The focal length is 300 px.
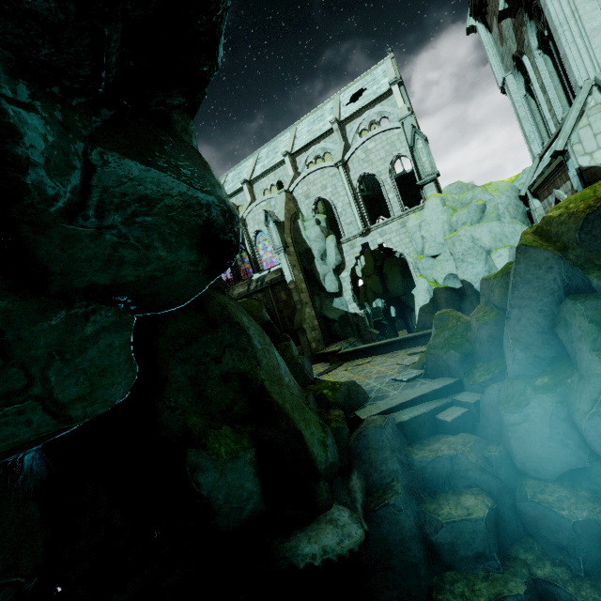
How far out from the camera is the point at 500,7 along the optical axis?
451 inches

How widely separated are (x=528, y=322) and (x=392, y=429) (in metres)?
4.52

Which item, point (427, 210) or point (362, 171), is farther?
point (362, 171)

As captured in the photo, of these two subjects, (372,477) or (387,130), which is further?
(387,130)

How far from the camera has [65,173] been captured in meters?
4.04

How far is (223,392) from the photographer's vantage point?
22.9 ft

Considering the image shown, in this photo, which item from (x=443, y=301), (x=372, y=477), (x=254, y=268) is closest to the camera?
(x=372, y=477)

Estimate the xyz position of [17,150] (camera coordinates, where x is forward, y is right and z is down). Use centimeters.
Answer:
(347, -327, -173)

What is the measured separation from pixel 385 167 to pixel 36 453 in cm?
2620

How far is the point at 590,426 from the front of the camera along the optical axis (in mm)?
5953

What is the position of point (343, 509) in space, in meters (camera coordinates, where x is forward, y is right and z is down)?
(6.70, 0.95, 4.66)

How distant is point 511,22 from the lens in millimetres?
12648

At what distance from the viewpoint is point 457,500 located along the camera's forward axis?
7.24m

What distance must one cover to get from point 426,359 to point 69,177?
11272mm

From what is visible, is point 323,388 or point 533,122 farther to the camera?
point 533,122

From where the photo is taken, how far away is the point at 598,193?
23.8ft

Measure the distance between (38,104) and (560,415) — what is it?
10.6 metres

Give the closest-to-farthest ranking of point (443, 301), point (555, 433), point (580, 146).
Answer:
point (555, 433) → point (580, 146) → point (443, 301)

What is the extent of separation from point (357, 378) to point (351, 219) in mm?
16105

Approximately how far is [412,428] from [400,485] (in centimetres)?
176

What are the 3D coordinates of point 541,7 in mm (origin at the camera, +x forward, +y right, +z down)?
(10031, 8041, -9765)

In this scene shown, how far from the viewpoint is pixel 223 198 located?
6.38 m

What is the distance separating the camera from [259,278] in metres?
27.9
